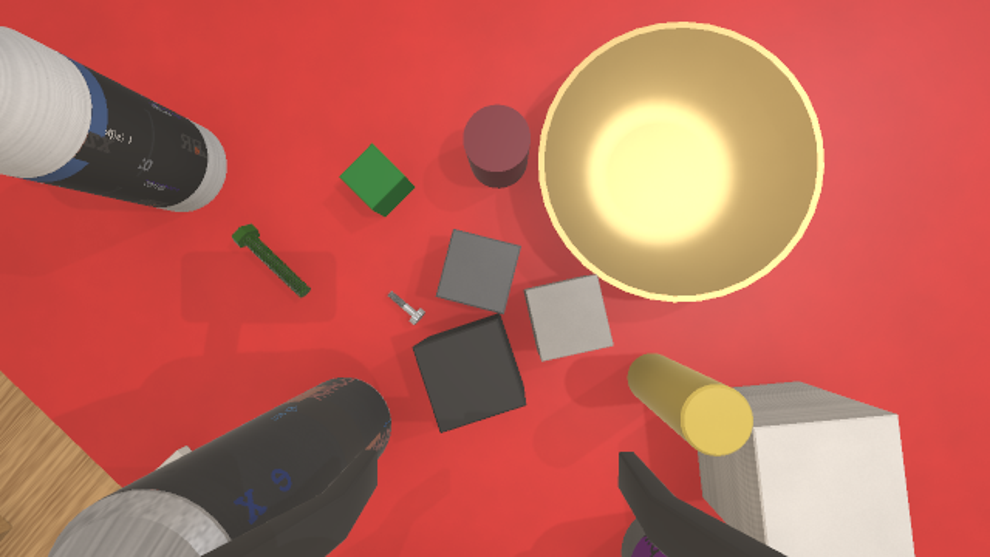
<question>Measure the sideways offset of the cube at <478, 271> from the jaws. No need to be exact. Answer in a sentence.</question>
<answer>For the fingers to line up with the cube at <478, 271>, the hand should shift 1 cm left.</answer>
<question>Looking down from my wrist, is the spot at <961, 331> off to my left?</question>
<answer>nope</answer>
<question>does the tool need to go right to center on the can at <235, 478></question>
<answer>nope</answer>
